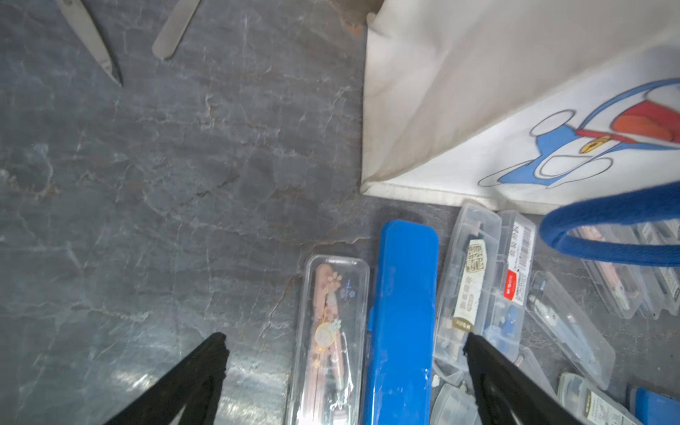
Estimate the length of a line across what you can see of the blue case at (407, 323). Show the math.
Real span ~ 5.1 cm
Opposite edges: (369, 321), (434, 325)
Apparent span = sqrt((434 - 369)**2 + (325 - 321)**2) = 65 px
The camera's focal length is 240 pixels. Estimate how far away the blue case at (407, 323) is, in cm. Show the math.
Depth = focal length * real span / apparent span = 240 * 5.1 / 65 = 18.8 cm
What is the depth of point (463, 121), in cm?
11.4
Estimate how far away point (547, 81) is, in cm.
8.3
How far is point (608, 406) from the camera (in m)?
0.238
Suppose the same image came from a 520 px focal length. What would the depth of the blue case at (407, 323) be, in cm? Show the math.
Depth = focal length * real span / apparent span = 520 * 5.1 / 65 = 40.8 cm
